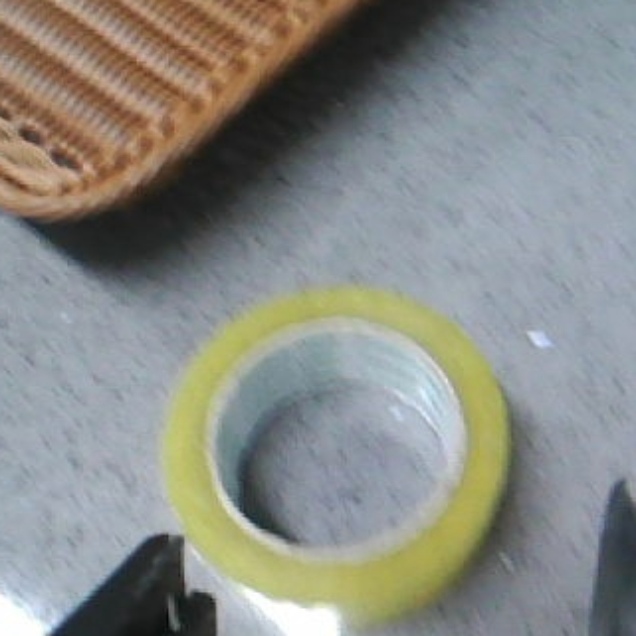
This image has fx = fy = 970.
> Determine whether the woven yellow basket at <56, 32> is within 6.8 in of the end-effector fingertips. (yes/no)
No.
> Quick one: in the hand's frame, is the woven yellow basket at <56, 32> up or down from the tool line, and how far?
1.7 in up.
